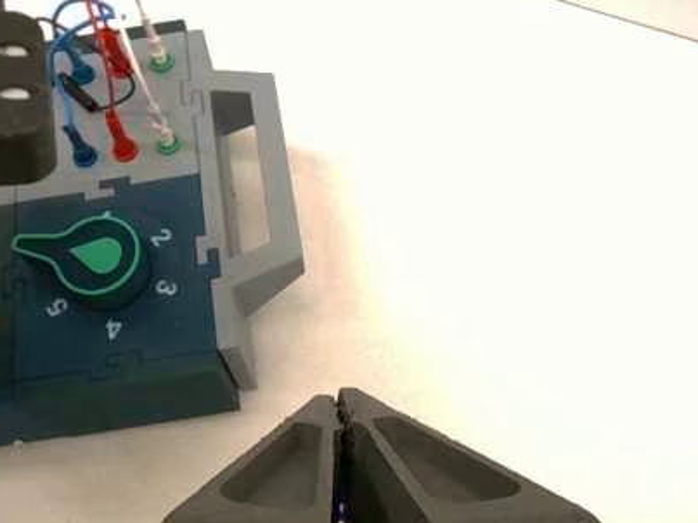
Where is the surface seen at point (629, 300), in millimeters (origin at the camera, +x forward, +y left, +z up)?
(446, -164, -23)

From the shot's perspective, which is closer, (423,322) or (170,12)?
(423,322)

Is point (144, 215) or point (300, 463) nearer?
point (300, 463)

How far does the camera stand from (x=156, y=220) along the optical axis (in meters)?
0.37

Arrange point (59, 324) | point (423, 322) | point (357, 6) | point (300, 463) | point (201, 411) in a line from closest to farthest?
1. point (300, 463)
2. point (59, 324)
3. point (201, 411)
4. point (423, 322)
5. point (357, 6)

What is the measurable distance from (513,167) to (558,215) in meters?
0.04

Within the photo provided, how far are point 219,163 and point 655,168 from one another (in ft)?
0.91

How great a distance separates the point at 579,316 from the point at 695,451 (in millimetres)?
94

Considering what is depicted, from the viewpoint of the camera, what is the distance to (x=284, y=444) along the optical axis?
0.348 ft

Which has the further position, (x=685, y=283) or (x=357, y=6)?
(x=357, y=6)

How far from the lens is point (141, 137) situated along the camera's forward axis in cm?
39.6

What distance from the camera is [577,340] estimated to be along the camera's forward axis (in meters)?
0.44

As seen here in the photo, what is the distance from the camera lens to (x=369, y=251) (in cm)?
46.1

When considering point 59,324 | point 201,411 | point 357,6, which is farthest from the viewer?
point 357,6

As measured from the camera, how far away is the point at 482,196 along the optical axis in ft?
1.56

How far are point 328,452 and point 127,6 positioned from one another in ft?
1.72

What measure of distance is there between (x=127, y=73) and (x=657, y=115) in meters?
0.34

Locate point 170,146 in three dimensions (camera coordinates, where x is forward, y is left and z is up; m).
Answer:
(0.390, 0.096, 0.061)

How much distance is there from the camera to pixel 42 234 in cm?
34.6

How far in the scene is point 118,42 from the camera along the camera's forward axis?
40.2 centimetres

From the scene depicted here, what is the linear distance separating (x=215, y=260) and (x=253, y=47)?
227mm

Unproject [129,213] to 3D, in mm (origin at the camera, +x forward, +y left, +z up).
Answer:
(375, 114, 25)

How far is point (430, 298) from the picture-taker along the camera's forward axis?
0.45 m
